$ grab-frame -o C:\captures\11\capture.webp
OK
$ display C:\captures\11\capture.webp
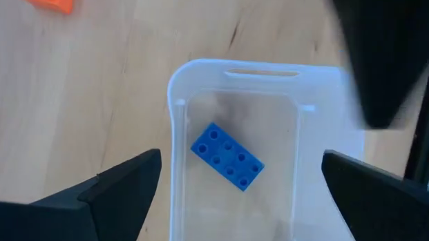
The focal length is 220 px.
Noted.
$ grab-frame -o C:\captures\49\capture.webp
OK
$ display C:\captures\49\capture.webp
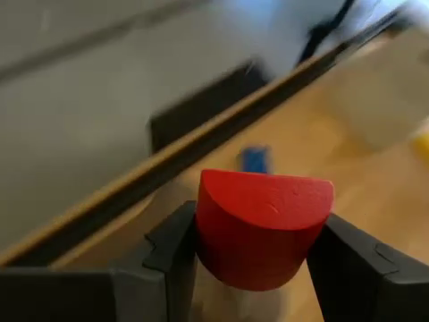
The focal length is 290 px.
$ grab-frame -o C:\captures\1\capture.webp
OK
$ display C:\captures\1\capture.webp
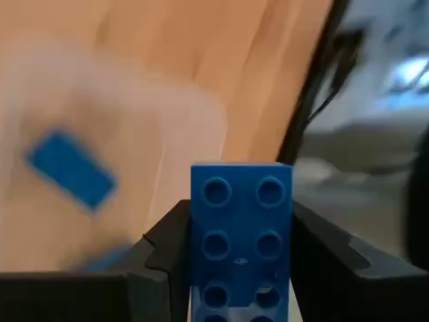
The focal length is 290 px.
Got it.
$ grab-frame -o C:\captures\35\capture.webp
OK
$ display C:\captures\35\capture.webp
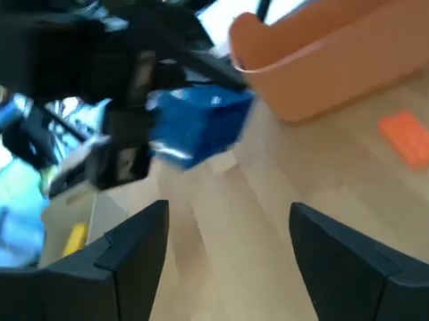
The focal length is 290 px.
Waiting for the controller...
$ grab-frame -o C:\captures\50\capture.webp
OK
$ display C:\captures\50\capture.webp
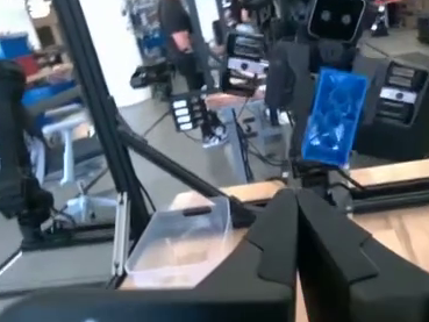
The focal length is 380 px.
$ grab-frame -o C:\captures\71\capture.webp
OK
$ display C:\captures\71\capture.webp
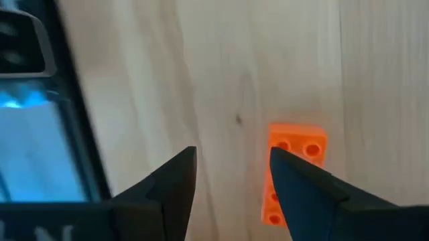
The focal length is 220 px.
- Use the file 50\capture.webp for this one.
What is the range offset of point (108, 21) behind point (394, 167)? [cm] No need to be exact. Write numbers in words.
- four hundred thirteen centimetres
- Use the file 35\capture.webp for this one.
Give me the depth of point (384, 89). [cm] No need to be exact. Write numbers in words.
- forty centimetres
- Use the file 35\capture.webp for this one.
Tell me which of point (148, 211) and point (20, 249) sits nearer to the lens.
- point (148, 211)
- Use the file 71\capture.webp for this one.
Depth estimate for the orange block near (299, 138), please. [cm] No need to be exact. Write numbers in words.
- thirteen centimetres
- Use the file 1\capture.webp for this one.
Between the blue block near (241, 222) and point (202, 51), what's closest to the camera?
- the blue block near (241, 222)
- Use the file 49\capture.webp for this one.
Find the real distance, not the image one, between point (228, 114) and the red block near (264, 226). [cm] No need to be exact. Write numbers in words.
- thirty-two centimetres
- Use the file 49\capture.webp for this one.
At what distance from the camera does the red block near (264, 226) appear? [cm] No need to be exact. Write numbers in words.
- seven centimetres
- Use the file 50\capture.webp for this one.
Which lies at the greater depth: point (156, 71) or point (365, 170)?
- point (156, 71)
